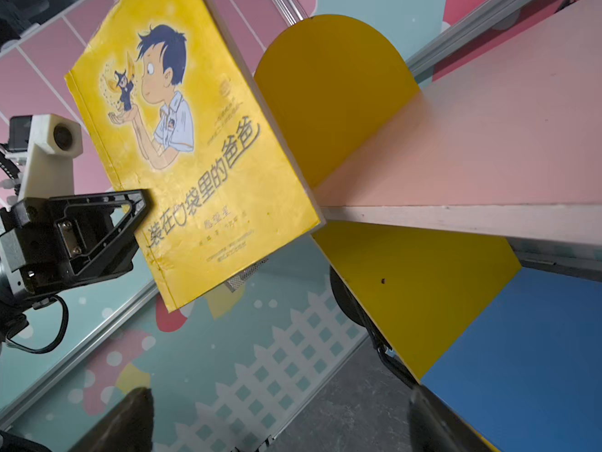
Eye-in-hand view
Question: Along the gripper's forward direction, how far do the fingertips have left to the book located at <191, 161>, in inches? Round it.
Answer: 6

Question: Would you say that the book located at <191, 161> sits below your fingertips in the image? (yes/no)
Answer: no

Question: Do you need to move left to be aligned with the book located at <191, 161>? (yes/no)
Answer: yes

